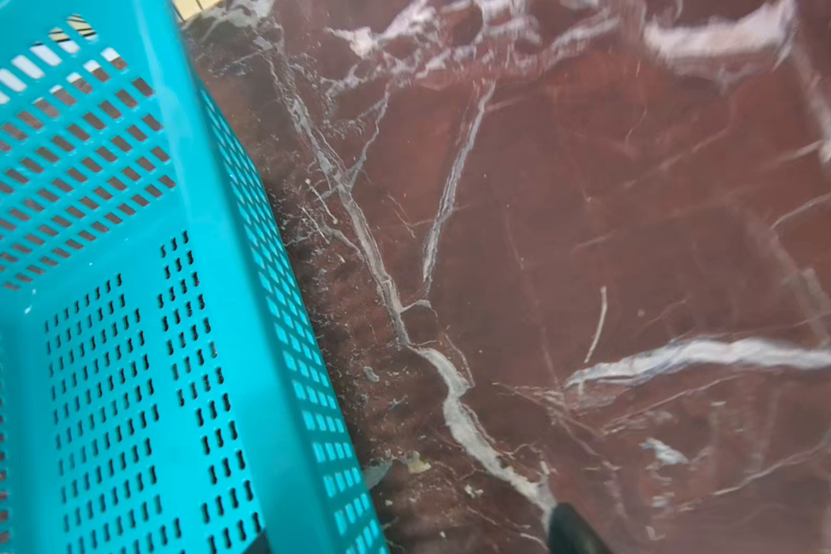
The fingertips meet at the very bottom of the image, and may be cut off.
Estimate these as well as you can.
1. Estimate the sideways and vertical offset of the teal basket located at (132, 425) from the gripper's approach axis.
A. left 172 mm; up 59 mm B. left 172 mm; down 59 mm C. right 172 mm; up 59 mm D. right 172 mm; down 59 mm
B
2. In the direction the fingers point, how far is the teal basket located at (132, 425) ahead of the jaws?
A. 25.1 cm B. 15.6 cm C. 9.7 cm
C
